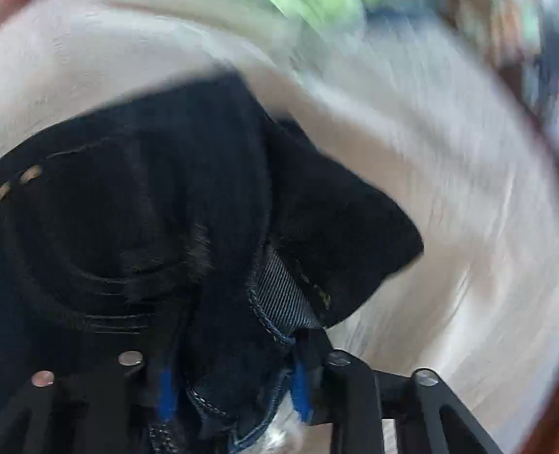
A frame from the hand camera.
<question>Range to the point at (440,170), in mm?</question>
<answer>Along the camera's viewing axis, the point at (440,170) is 192 mm out.</answer>
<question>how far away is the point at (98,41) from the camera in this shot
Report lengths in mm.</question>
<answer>The point at (98,41) has a depth from the camera of 173 mm.</answer>
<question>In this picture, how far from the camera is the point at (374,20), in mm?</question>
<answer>The point at (374,20) is at a depth of 246 mm.</answer>
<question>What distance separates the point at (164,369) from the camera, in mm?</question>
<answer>The point at (164,369) lies at roughly 71 mm from the camera.</answer>
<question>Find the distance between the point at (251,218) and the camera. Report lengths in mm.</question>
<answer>Along the camera's viewing axis, the point at (251,218) is 130 mm out.</answer>
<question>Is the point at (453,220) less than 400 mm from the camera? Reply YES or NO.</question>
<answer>YES.</answer>
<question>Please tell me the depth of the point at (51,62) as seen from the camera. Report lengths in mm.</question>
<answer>The point at (51,62) lies at roughly 158 mm from the camera.</answer>
